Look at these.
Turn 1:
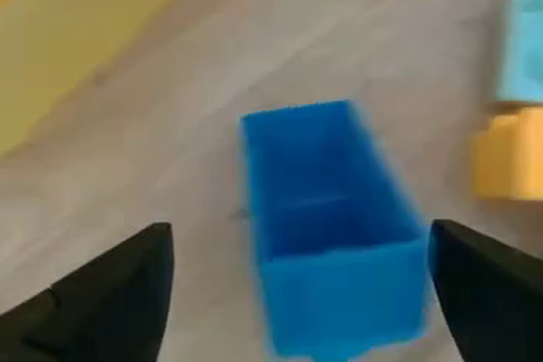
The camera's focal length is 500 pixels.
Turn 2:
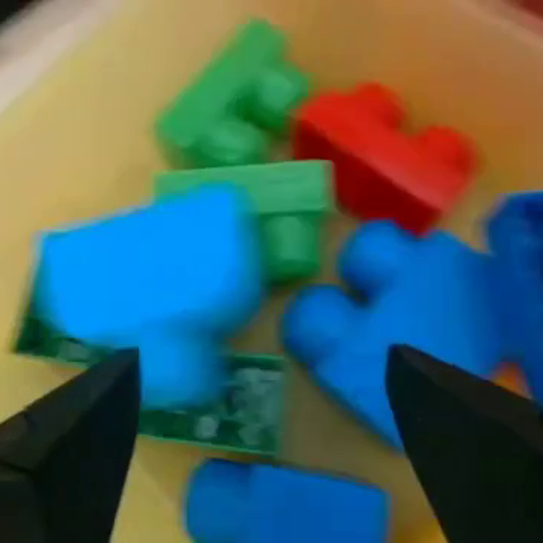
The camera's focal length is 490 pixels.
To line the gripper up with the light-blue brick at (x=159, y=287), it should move one inch left and zero inches up.
